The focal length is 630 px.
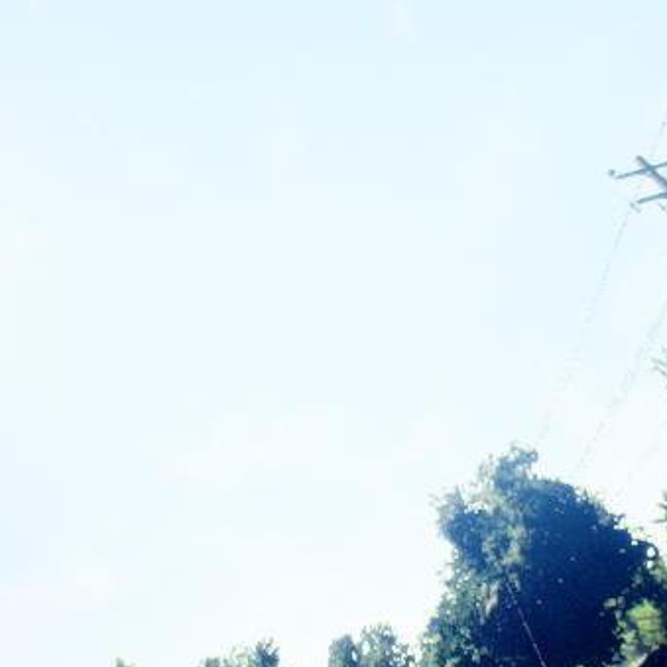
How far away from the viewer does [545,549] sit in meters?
55.5

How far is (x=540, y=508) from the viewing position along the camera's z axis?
5745 cm

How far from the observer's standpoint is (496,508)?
62.4 metres

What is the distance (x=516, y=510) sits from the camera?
185 ft

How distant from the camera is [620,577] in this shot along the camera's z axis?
63.4 m

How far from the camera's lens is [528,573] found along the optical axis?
5299 centimetres

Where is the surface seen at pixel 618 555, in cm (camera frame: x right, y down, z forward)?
(2787, 2058, 6609)

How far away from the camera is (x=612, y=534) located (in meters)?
64.3

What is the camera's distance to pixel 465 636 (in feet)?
177

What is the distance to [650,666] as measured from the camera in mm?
71649
